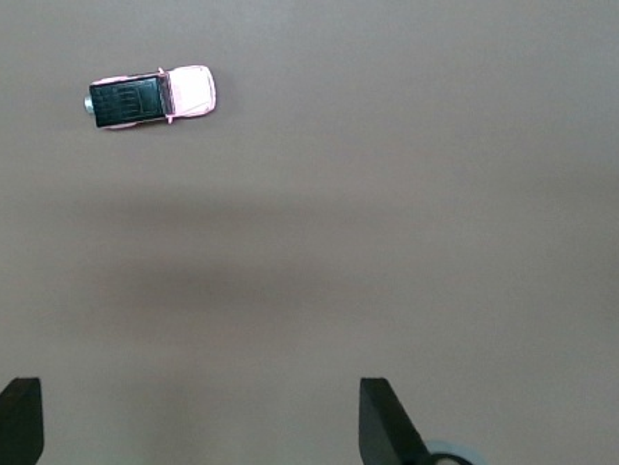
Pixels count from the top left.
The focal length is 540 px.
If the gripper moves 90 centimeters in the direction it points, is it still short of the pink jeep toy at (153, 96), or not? no
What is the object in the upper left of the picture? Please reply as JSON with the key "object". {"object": "toy car"}
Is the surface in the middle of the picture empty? Yes, it's empty.
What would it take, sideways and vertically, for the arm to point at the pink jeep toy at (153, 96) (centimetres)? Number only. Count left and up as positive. 7.4, 11.7
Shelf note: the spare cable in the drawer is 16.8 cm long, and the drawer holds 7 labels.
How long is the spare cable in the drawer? The spare cable in the drawer is 16.8 cm long.
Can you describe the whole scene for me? A small pink toy vehicle with a dark top sits on a plain greyish-brown surface, toward the upper left. Two dark gripper fingers show at the bottom edge, and the rest of the surface is mostly bare with some soft shadows.
